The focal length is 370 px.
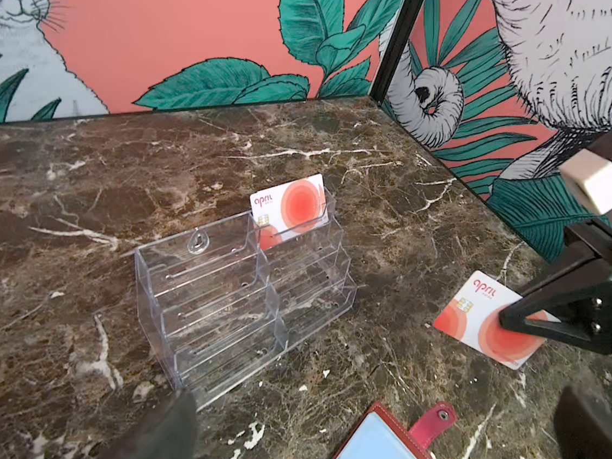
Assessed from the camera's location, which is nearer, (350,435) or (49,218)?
(350,435)

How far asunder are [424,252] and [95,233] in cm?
41.6

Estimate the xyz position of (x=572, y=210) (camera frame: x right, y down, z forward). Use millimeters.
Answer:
(504, -33, 616)

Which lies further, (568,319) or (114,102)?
(114,102)

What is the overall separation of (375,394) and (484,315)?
0.176m

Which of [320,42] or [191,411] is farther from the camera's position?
[320,42]

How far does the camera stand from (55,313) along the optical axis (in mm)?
379

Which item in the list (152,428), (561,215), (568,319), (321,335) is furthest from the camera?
(561,215)

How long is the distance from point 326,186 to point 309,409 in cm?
31.7

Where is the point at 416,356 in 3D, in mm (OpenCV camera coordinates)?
(131, 139, 428)

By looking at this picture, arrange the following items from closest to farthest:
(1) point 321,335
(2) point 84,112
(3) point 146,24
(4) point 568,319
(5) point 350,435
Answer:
1. (4) point 568,319
2. (5) point 350,435
3. (1) point 321,335
4. (3) point 146,24
5. (2) point 84,112

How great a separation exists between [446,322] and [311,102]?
0.587 m

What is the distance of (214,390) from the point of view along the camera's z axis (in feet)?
1.186

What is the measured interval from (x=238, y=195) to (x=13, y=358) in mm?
267

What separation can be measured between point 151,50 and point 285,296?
40.4 cm

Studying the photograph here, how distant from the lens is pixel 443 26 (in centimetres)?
72.8

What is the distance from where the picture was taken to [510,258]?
58.7 cm

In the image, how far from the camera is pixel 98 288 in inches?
15.83

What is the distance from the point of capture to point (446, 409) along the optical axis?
343 mm

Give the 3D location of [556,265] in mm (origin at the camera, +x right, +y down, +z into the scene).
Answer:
(184, 25, 244)

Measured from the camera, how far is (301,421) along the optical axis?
0.360 m

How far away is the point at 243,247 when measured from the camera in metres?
0.375

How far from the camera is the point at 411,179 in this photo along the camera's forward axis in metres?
0.667
